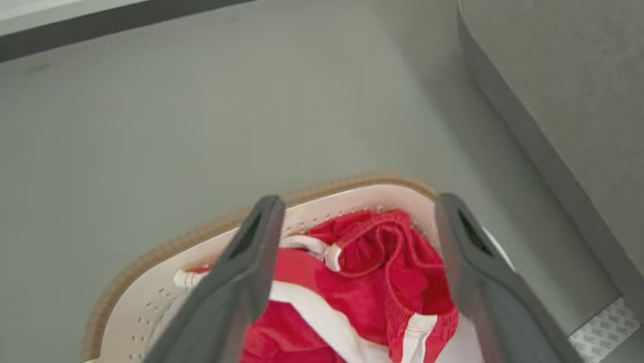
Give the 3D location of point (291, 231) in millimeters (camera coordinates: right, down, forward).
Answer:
(-28, 46, 349)

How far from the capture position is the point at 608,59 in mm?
302

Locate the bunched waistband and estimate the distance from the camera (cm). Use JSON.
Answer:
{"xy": [390, 245], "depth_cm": 33.1}

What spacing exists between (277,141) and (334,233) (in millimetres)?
185

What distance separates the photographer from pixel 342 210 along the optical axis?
1.141ft

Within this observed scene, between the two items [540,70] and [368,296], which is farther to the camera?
[540,70]

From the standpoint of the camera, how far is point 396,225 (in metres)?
0.325

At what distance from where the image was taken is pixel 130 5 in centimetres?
51.3

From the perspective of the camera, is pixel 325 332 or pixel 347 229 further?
pixel 347 229

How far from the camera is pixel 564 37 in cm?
33.3

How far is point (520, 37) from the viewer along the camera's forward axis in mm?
381

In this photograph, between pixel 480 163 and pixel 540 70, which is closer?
pixel 540 70

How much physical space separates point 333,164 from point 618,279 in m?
0.361

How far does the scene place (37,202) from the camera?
1.455 ft

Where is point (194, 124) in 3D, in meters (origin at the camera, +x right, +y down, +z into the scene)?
(-0.163, -0.074, 0.496)

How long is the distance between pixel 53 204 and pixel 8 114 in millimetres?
145

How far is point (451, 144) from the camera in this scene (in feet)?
1.674

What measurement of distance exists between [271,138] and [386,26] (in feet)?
0.892
